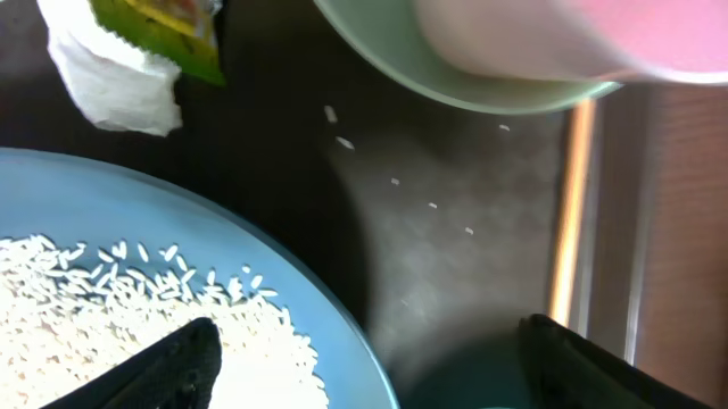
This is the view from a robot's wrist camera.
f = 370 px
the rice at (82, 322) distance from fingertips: 4.4 inches
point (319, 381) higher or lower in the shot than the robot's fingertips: lower
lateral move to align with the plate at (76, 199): left 3.7 inches
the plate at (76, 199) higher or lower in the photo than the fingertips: higher
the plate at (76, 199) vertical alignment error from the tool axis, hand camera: up 0.9 inches
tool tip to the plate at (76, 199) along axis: 1.4 inches
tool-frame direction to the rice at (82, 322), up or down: down
